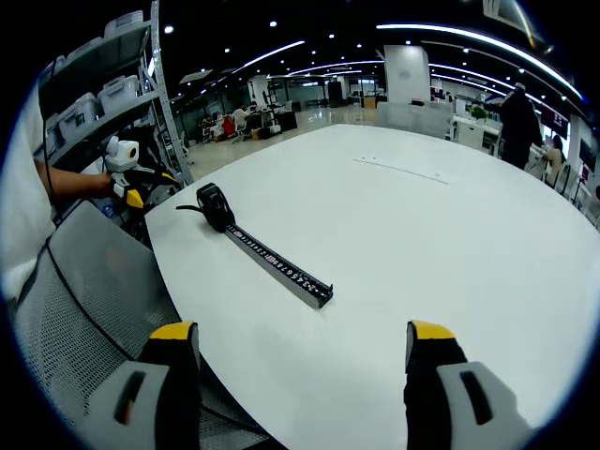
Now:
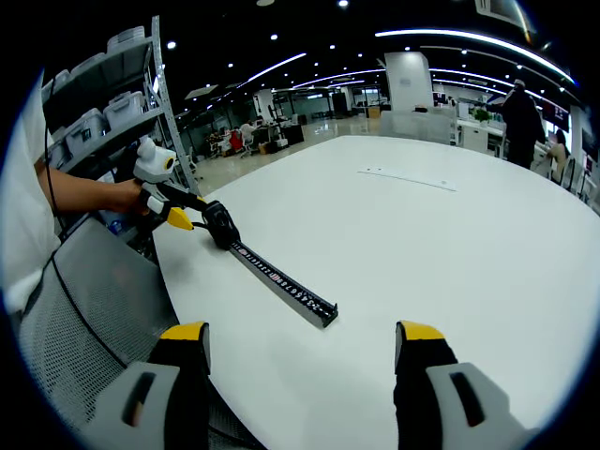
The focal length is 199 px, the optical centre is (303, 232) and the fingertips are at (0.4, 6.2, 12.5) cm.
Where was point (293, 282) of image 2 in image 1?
[289, 264]
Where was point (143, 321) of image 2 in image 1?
[139, 305]
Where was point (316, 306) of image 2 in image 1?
[312, 287]
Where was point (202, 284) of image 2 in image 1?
[197, 266]
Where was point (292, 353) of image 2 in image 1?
[288, 334]
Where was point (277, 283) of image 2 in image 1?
[272, 265]
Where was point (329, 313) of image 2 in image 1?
[324, 294]
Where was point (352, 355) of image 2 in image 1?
[348, 337]
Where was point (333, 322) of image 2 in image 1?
[329, 302]
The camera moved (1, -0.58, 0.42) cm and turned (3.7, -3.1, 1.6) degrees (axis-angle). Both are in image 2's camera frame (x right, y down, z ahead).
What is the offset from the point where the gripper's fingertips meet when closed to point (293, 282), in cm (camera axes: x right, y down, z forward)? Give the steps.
In image 1: (289, 264)
Lens distortion: small
Corrected for the turn = (289, 264) rotated by (-3.7, 3.1, -1.6) degrees = (301, 277)
Shift in x = 301 - 293 = 8 px, too small to triangulate
Depth ≈ 25.5 cm
Right of the camera ≈ -1.3 cm
Down from the camera ≈ 6.6 cm
Offset = (right, down, depth) - fingertips = (-1.3, 6.6, 25.5) - (0.4, 6.2, 12.5) = (-1.7, 0.4, 13.0) cm
Between the fingers? no
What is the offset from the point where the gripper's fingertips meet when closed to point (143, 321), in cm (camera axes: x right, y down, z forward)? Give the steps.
In image 1: (139, 305)
Lens distortion: too large to triangulate
Depth ≈ 19.6 cm
Right of the camera ≈ -23.1 cm
Down from the camera ≈ 12.8 cm
Offset = (right, down, depth) - fingertips = (-23.1, 12.8, 19.6) - (0.4, 6.2, 12.5) = (-23.5, 6.6, 7.1) cm
Between the fingers? no
